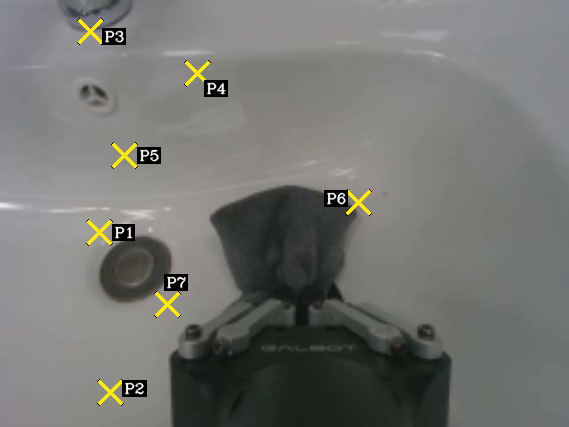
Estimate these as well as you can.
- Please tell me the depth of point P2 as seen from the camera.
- About 24.4 cm.
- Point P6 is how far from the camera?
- About 25.8 cm.
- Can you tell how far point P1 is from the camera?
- About 30.3 cm.
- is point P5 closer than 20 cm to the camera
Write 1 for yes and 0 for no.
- 0
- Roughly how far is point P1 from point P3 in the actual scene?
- About 16.0 cm.
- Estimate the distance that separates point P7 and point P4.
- About 17.4 cm.
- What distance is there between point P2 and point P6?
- About 22.5 cm.
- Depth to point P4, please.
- About 23.8 cm.
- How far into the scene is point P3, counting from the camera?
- About 24.1 cm.
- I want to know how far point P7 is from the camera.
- About 27.0 cm.
